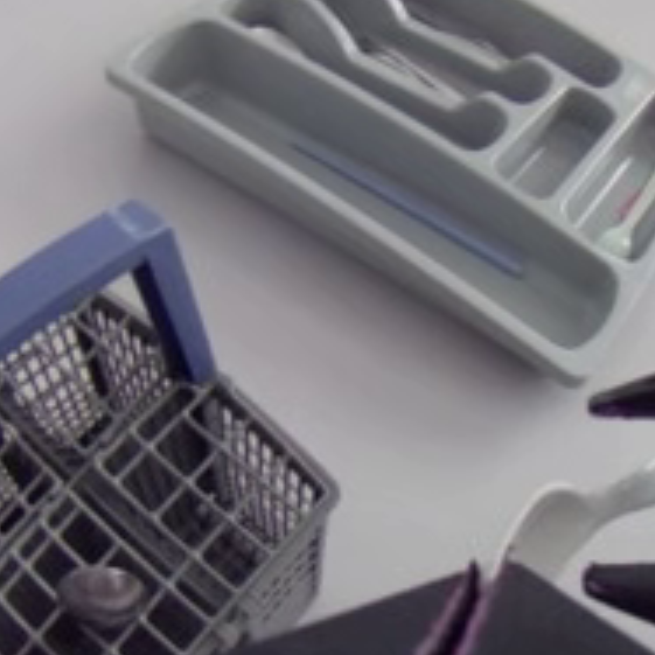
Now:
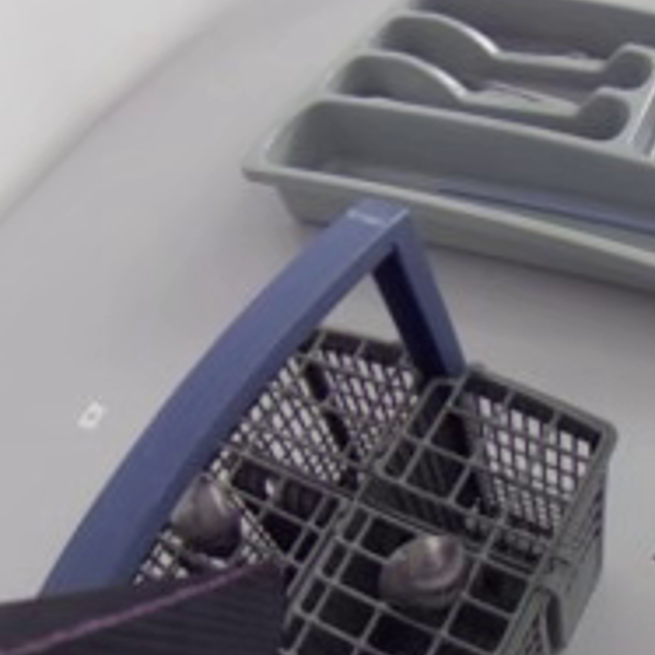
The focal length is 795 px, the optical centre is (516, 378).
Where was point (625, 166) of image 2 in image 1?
[479, 184]
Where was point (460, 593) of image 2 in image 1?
[138, 616]
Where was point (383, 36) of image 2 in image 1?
out of view
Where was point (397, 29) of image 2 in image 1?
out of view
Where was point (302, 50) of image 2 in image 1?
out of view
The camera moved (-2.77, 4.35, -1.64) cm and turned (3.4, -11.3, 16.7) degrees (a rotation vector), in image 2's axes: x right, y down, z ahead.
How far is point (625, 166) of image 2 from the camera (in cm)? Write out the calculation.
In image 1: (479, 184)
Lens distortion: too large to triangulate
Estimated depth ≈ 48.7 cm
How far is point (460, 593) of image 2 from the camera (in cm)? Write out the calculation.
In image 1: (138, 616)
Lens distortion: too large to triangulate
Estimated depth ≈ 24.2 cm
